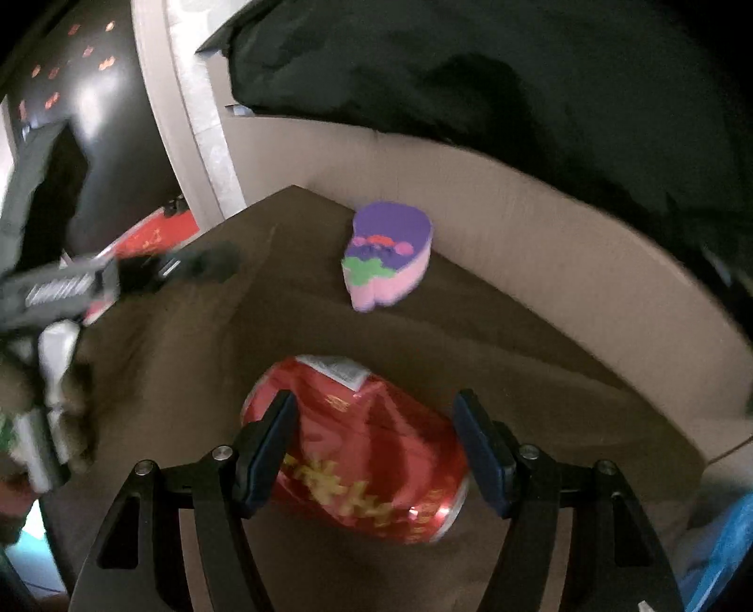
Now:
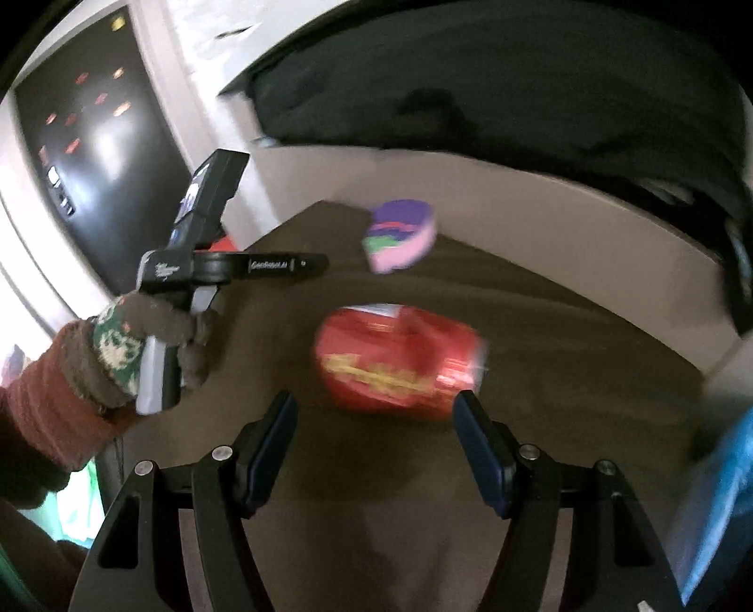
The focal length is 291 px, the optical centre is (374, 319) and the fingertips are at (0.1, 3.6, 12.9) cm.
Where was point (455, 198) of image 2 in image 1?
[468, 211]
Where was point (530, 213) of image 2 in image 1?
[572, 257]
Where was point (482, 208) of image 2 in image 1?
[505, 232]
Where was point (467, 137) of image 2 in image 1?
[503, 137]
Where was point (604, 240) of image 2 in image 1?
[654, 314]
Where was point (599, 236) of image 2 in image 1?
[649, 307]
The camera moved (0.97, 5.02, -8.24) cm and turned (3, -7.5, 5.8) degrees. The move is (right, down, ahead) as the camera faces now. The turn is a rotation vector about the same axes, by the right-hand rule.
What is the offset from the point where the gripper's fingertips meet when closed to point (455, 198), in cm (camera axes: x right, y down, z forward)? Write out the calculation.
Match in image 1: (468, 211)
Lens distortion: small
Corrected for the turn = (468, 211) rotated by (-3, 7.5, -5.8) degrees = (499, 212)
Parallax in x = 499 - 455 = 44 px
Pixels from centre = 499 - 374 = 125 px
Depth = (focal length * move right - pixels from centre * move ahead) / parallax = (291 * 0.97 - 125 * (-8.24)) / 44 = (282.27 - (-1030)) / 44 = 1312.27 / 44 = 29.8 cm
Right of the camera ≈ 9.2 cm
Down from the camera ≈ -13.6 cm
From the fingertips = (right, down, depth) - fingertips = (9.2, -13.6, 29.8) - (0.1, 3.6, 12.9) = (9.1, -17.2, 16.9) cm
Between the fingers? no
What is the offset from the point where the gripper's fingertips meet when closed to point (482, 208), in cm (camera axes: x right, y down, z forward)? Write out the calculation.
Match in image 1: (505, 232)
Lens distortion: large, but it mostly cancels out here
Corrected for the turn = (505, 232) rotated by (-3, 7.5, -5.8) degrees = (542, 228)
Parallax in x = 542 - 482 = 60 px
Pixels from centre = 542 - 374 = 168 px
Depth = (focal length * move right - pixels from centre * move ahead) / parallax = (291 * 0.97 - 168 * (-8.24)) / 60 = (282.27 - (-1384.32)) / 60 = 1666.59 / 60 = 27.8 cm
Right of the camera ≈ 11.5 cm
Down from the camera ≈ -11.8 cm
From the fingertips = (right, down, depth) - fingertips = (11.5, -11.8, 27.8) - (0.1, 3.6, 12.9) = (11.4, -15.4, 14.9) cm
Between the fingers? no
